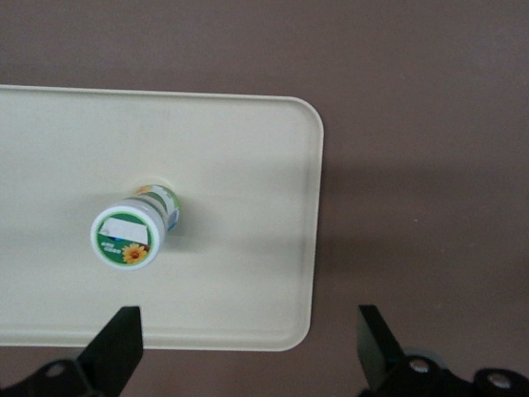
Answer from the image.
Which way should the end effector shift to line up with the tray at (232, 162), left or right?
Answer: Left.
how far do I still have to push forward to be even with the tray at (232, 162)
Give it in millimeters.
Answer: 212 millimeters.
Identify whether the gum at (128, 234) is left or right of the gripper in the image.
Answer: Left.
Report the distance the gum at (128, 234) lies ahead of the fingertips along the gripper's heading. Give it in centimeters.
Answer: 12.7 centimeters.
